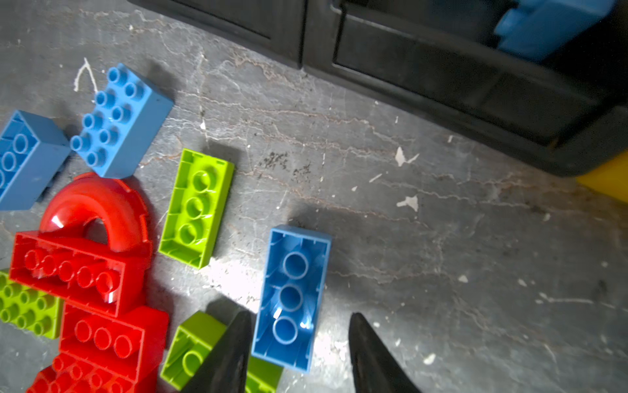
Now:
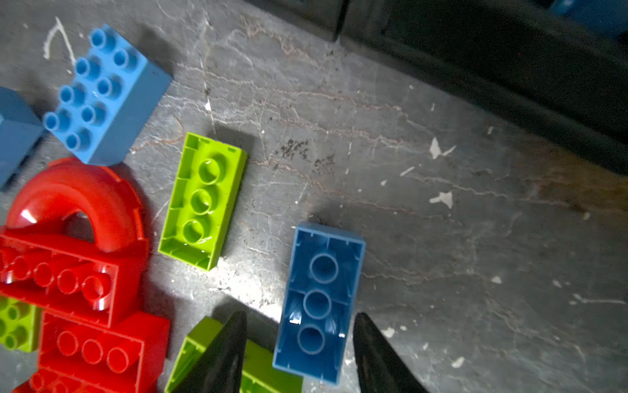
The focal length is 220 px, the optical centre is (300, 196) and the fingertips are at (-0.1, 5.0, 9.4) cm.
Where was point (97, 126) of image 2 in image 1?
[111, 145]
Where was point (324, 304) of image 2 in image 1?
[297, 299]
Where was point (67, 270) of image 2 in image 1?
[84, 267]
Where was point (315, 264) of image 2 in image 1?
[288, 261]
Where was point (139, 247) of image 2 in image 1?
[144, 248]
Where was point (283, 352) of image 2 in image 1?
[261, 341]
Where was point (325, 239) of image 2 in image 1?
[298, 240]
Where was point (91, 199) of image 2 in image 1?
[106, 207]
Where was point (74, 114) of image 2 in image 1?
[93, 136]
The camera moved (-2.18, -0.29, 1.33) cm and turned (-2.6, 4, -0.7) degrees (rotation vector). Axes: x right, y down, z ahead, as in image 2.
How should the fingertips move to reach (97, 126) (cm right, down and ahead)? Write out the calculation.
Same point in image 1: (111, 145)
Lens distortion: small
With the camera's turn undone = (111, 145) rotated by (2.6, -4, 0.7) degrees = (81, 128)
Disparity in x = 81 − 97 = -16 px
Pixels from centre = 81 − 300 = -219 px
Depth = (focal length × move right − pixels from centre × move ahead) / disparity = (220 × (-2.18) − (-219) × 1.33) / (-16) = (-479.6 − (-291.27)) / (-16) = -188.33 / (-16) = 11.8 cm
Right of the camera ≈ -10.9 cm
Down from the camera ≈ -3.6 cm
Offset = (right, down, depth) − fingertips = (-10.9, -3.6, 11.8) − (-0.1, 5.0, 9.4) = (-10.8, -8.6, 2.4) cm
Between the fingers? no
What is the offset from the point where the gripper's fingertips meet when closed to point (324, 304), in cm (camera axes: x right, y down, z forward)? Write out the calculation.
Same point in image 1: (297, 299)
Lens distortion: small
With the camera's turn undone = (297, 299) rotated by (2.6, -4, 0.7) degrees = (281, 287)
Disparity in x = 281 − 324 = -43 px
Pixels from centre = 281 − 300 = -19 px
Depth = (focal length × move right − pixels from centre × move ahead) / disparity = (220 × (-2.18) − (-19) × 1.33) / (-43) = (-479.6 − (-25.27)) / (-43) = -454.33 / (-43) = 10.6 cm
Right of the camera ≈ 1.1 cm
Down from the camera ≈ 4.9 cm
Offset = (right, down, depth) − fingertips = (1.1, 4.9, 10.6) − (-0.1, 5.0, 9.4) = (1.2, -0.1, 1.2) cm
Between the fingers? maybe
